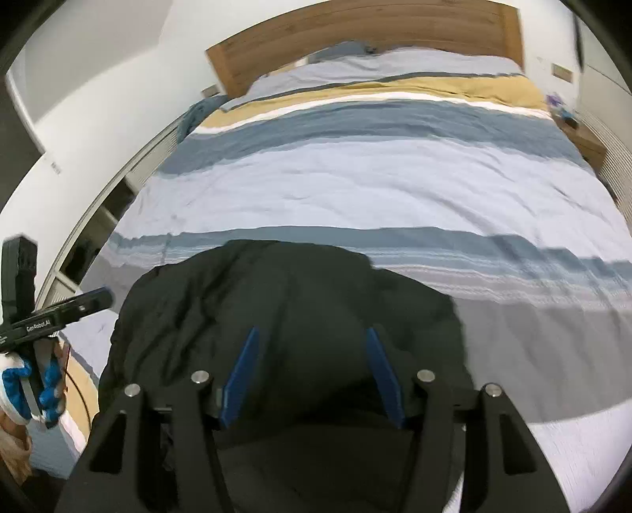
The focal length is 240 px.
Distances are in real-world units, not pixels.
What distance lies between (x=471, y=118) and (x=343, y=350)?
2.315 ft

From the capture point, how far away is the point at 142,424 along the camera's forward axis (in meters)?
0.046

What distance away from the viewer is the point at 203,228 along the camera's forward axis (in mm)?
503

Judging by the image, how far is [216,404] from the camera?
0.207 feet

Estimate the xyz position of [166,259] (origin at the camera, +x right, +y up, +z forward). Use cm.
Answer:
(-33.6, 1.5, 48.4)

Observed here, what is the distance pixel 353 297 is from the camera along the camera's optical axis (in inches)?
8.60

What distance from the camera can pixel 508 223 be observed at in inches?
11.16

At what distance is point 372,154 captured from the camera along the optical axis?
47.6 cm

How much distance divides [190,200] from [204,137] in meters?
0.539

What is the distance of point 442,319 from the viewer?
0.674 feet

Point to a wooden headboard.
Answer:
(355, 35)

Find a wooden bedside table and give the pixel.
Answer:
(588, 145)

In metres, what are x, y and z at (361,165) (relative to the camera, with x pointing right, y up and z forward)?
(0.098, 0.206, 0.466)

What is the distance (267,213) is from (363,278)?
0.956 feet

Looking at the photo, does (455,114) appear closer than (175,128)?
Yes

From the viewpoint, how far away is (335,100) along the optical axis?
2.445 feet

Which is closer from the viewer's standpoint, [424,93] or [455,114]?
[455,114]

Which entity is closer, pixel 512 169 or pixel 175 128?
pixel 512 169

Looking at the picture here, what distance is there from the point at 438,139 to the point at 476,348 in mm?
456
